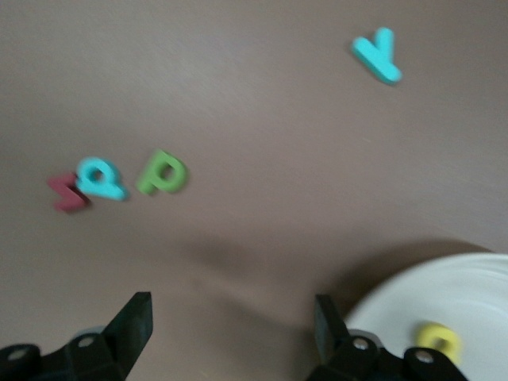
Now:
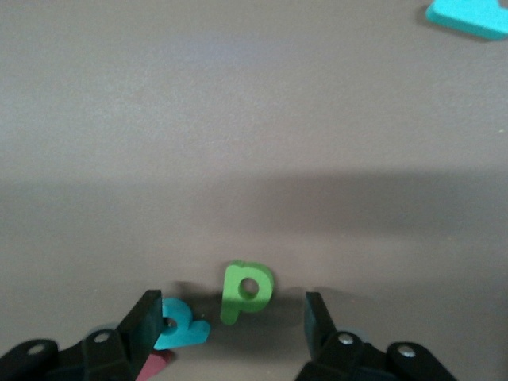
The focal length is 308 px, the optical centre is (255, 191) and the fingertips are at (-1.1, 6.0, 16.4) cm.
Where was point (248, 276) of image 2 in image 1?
[168, 162]
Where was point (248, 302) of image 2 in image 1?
[163, 183]
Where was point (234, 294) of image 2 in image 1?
[153, 171]
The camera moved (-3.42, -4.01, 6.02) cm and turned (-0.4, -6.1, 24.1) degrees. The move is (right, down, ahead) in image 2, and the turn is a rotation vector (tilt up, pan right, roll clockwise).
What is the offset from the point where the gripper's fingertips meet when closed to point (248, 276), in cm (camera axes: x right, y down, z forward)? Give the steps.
Match in image 1: (168, 162)
Lens distortion: small
With the camera's turn undone = (168, 162) rotated by (0.4, 6.1, -24.1) degrees = (197, 191)
Disparity in y = 191 − 276 = -85 px
Pixels from centre = 191 − 191 = 0 px
Depth = (focal length × move down − pixels from centre × move ahead) ÷ disparity = (308 × (-4.01) − 0 × 6.02) ÷ (-85) = (-1235.08 − 0) ÷ (-85) = -1235.08 ÷ (-85) = 14.5 cm
Right of the camera = (x − centre x) × depth ÷ focal length = (248 − 255) × 14.5 ÷ 308 = -0.3 cm
Down from the camera = (y − centre y) × depth ÷ focal length = (276 − 191) × 14.5 ÷ 308 = 4.0 cm
From the fingertips = (right, down, depth) − fingertips = (-0.3, 4.0, 14.5) − (-1.1, 6.0, 16.4) = (0.8, -2.0, -1.9) cm
Would the fingertips close on that exact spot? no
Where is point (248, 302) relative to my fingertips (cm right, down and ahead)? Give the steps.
Match in image 1: (163, 183)
Lens distortion: small
With the camera's turn undone = (163, 183) rotated by (0.4, 6.1, -24.1) degrees = (201, 212)
Disparity in y = 212 − 302 = -90 px
Pixels from centre = 212 − 191 = 21 px
Depth = (focal length × move down − pixels from centre × move ahead) ÷ disparity = (308 × (-4.01) − 21 × 6.02) ÷ (-90) = (-1235.08 − 126.42) ÷ (-90) = -1361.5 ÷ (-90) = 15.1 cm
Right of the camera = (x − centre x) × depth ÷ focal length = (248 − 255) × 15.1 ÷ 308 = -0.3 cm
Down from the camera = (y − centre y) × depth ÷ focal length = (302 − 191) × 15.1 ÷ 308 = 5.4 cm
From the fingertips = (right, down, depth) − fingertips = (-0.3, 5.4, 15.1) − (-1.1, 6.0, 16.4) = (0.8, -0.6, -1.3) cm
Would the fingertips close on that exact spot? yes
